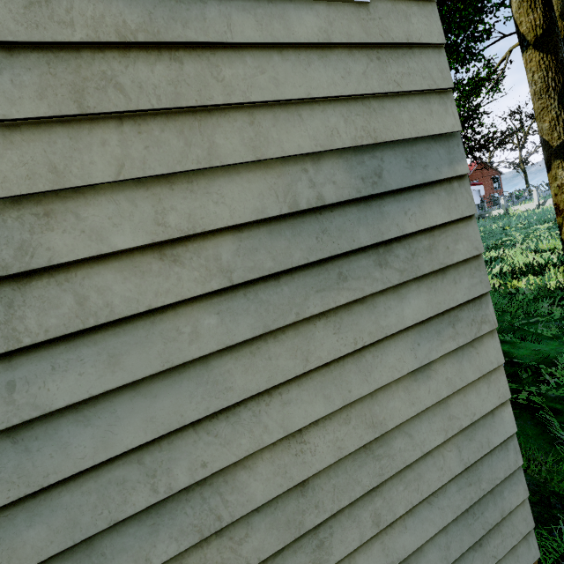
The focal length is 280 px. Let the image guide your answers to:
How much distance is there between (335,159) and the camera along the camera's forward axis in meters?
1.41

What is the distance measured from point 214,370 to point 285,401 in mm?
373

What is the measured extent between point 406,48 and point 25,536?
2.76 metres

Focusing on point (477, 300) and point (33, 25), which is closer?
point (33, 25)

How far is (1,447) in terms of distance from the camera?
3.18 feet

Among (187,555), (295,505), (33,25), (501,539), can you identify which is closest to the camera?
(33,25)

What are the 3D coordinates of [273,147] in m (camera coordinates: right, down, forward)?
(-0.04, -0.61, 1.29)

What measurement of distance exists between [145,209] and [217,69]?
0.68 m

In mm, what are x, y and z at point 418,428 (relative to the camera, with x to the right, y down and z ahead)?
(782, 843, 1620)

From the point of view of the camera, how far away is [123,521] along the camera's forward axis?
3.62 ft

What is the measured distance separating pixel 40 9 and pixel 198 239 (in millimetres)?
940

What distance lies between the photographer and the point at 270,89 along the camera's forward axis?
1.28m

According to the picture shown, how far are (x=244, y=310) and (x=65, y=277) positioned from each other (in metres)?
0.68

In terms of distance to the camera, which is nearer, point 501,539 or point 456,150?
point 456,150

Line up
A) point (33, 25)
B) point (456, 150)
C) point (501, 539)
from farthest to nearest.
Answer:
point (501, 539)
point (456, 150)
point (33, 25)

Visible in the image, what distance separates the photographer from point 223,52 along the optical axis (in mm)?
1215

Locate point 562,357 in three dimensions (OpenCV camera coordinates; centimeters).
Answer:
(468, 126, 471)

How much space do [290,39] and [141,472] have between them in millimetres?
1982

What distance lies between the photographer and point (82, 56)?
1.04 m

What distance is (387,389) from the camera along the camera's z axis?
1.54m

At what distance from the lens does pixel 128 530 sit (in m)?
1.11

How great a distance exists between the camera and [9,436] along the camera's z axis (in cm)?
98

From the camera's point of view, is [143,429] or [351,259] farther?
[351,259]
